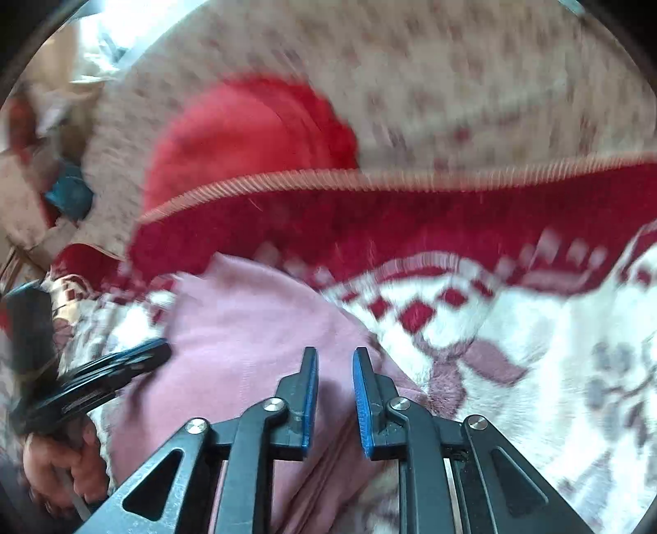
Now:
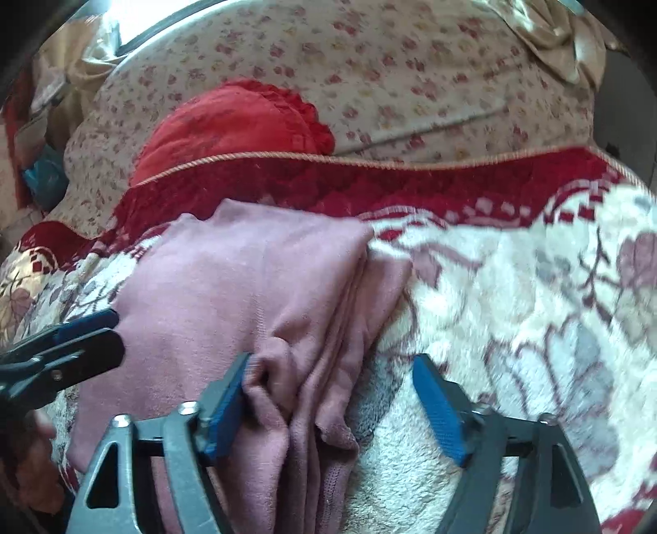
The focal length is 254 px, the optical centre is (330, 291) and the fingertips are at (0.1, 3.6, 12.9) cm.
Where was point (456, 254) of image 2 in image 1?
[494, 359]
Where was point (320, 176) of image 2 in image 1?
[335, 207]
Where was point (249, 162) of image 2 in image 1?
[247, 199]
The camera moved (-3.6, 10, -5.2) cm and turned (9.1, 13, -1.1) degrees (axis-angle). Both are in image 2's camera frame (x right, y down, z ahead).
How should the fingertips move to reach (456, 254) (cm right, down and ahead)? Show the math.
In image 1: (494, 359)
Lens distortion: too large to triangulate
Depth ≈ 20.1 cm
Right of the camera ≈ 11.0 cm
Down from the camera ≈ -3.2 cm
Offset = (right, down, depth) − fingertips = (11.0, -3.2, 20.1) − (0.1, 3.6, 12.9) = (10.9, -6.8, 7.2) cm
Between the fingers? no
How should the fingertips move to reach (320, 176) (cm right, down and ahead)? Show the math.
In image 1: (335, 207)
Lens distortion: too large to triangulate
Depth ≈ 29.2 cm
Right of the camera ≈ -1.3 cm
Down from the camera ≈ -14.2 cm
Offset = (right, down, depth) − fingertips = (-1.3, -14.2, 29.2) − (0.1, 3.6, 12.9) = (-1.4, -17.8, 16.3) cm
Between the fingers? no
